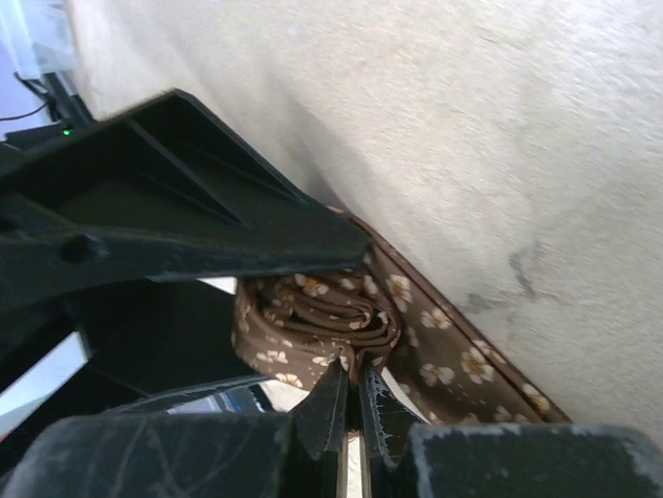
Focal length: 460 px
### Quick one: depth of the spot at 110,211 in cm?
12.9

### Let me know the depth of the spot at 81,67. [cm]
42.4

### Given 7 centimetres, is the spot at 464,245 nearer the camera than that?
Nope.

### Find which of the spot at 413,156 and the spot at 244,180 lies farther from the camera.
spot at 244,180

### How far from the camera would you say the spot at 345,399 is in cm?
11.4

